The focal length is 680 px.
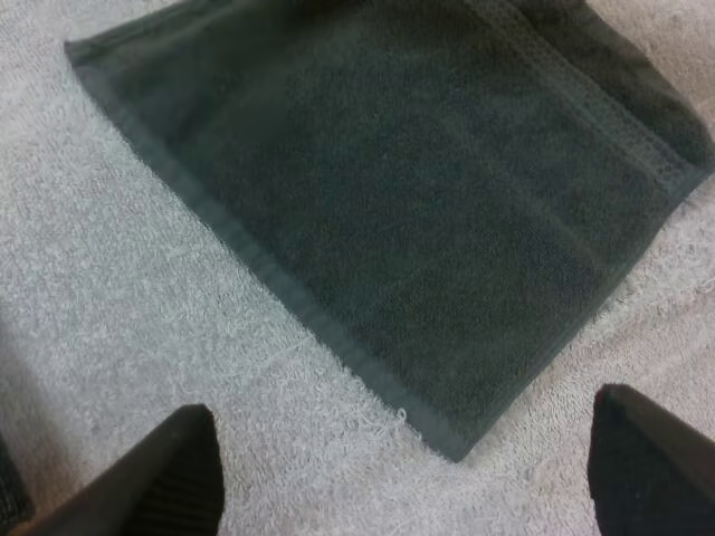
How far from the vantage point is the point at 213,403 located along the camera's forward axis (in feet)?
0.934

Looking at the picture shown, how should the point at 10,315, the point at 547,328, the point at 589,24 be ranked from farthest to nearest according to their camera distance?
1. the point at 589,24
2. the point at 547,328
3. the point at 10,315

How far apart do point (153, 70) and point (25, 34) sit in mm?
60

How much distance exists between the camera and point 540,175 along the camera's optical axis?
1.176ft

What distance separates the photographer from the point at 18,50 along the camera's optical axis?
315 mm

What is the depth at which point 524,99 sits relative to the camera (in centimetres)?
37.1

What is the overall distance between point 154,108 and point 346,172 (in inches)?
3.71

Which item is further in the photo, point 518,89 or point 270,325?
point 518,89

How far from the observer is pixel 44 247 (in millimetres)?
289

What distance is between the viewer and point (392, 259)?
32.4 cm

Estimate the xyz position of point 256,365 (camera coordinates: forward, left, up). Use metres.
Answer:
(0.294, 0.050, -0.037)

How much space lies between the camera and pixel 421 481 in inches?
11.59

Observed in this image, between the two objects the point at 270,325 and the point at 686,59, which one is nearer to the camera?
the point at 270,325

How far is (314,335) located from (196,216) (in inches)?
3.01

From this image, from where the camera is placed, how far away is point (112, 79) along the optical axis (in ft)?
1.053

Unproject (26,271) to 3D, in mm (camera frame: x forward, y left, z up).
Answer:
(284, 144, 3)

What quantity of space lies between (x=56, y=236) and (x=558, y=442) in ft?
0.787

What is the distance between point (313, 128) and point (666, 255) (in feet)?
0.643

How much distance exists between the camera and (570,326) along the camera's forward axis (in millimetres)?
335

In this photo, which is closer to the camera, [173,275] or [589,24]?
[173,275]

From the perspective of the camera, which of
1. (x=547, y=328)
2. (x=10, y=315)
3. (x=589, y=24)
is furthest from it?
(x=589, y=24)

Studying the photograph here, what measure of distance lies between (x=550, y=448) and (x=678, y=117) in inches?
8.31

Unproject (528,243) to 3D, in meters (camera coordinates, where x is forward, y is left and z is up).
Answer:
(0.344, -0.079, 0.018)
